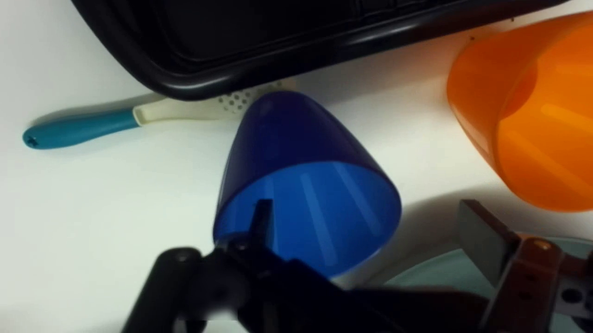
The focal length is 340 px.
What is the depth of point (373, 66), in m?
0.191
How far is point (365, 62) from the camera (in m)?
0.189
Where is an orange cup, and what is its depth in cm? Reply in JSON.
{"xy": [486, 88], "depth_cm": 13.7}
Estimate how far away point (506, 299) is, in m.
0.082
